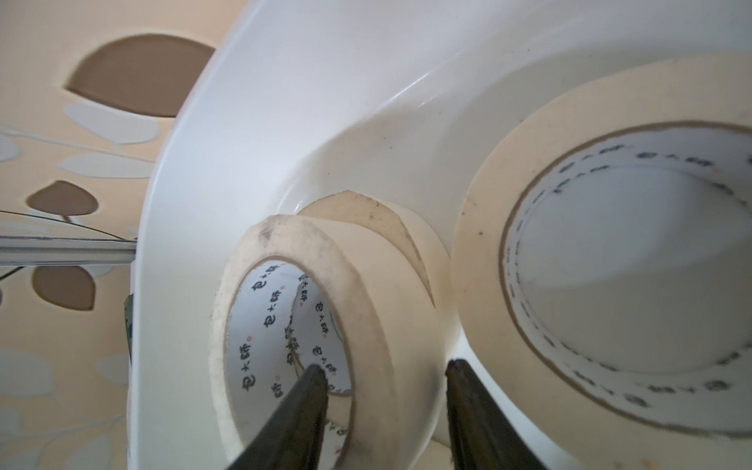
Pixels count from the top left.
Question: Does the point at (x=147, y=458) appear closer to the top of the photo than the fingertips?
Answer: no

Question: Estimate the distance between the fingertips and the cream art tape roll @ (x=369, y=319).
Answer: about 0.030 meters

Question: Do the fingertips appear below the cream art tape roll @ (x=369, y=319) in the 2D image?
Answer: yes

